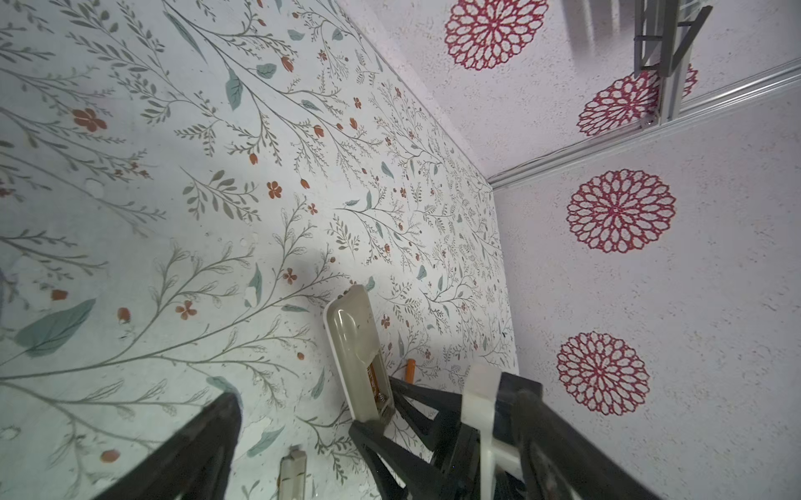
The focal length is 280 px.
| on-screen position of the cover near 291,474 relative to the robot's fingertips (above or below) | below |
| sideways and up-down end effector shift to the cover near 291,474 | left by 6.7 centimeters / down by 16.8 centimeters |
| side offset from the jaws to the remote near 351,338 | left by 1.8 centimeters |
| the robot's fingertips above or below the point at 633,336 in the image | below |
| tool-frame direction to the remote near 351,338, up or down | down |
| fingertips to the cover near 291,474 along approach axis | 6.5 centimeters |
